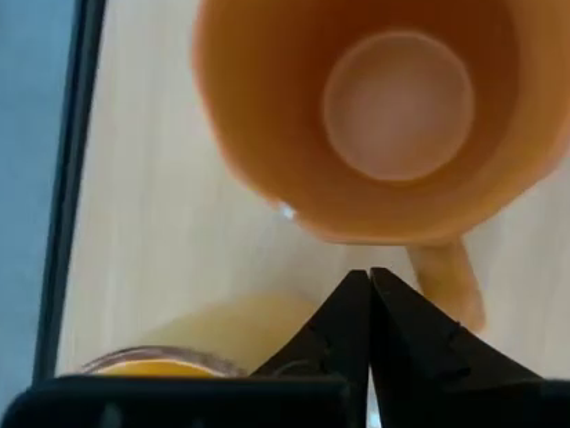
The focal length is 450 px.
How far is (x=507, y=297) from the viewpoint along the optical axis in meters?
0.310

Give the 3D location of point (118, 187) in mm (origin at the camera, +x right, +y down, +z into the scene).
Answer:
(-79, -13, 222)

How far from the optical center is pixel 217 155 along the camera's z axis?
0.677ft

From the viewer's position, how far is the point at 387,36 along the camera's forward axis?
6.35 inches

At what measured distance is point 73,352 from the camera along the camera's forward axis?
234 mm

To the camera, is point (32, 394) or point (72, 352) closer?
point (32, 394)

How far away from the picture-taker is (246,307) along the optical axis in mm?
204

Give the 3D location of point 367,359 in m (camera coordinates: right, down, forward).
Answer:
(0.012, 0.021, 0.065)

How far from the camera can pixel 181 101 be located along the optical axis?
0.688 feet

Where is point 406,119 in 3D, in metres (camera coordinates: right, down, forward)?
(0.046, -0.036, 0.166)

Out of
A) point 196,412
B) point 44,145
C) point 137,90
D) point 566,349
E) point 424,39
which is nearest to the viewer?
point 196,412

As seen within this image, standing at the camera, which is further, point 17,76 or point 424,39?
point 17,76

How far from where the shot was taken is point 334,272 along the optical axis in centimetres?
19.3

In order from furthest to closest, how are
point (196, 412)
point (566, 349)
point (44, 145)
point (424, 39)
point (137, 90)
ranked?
point (44, 145)
point (566, 349)
point (137, 90)
point (424, 39)
point (196, 412)

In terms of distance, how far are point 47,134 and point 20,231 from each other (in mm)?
298

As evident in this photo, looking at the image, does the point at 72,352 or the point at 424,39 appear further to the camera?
the point at 72,352

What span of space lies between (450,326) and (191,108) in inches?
6.62

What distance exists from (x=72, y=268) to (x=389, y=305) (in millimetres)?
197

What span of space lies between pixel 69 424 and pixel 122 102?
202 mm

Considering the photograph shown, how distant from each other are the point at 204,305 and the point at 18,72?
1413mm

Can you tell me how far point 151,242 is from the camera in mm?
218

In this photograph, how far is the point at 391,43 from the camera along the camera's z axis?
0.162 metres

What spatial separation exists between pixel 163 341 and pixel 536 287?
0.829 ft
